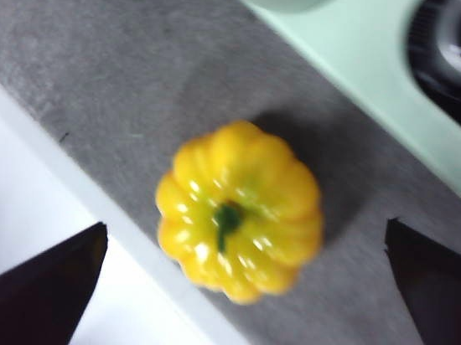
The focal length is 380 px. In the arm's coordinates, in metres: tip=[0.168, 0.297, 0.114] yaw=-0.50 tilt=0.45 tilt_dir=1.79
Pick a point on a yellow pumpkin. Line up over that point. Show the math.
Yellow pumpkin: pixel (240, 210)
Going straight down, the gripper lands at: (278, 207)
Error right in the image ~ -0.018 m
Error up in the image ~ -0.003 m
Image right, in the arm's axes = (cos(yaw), sin(yaw)) = (cos(-0.50), sin(-0.50)) = (0.878, -0.479)
Image up, in the arm's axes = (-sin(yaw), cos(yaw)) = (0.479, 0.878)
Move = error right * image right + error up * image up = -0.018 * (0.878, -0.479) + (-0.003) * (0.479, 0.878) = (-0.017, 0.006) m
Goal = tip + move = (0.168, 0.297) + (-0.017, 0.006) = (0.151, 0.303) m
Length of the move = sqrt((-0.017)**2 + 0.006**2) = 0.018 m
Lined up already (within 0.02 m)? 0.018 < 0.02, so yes
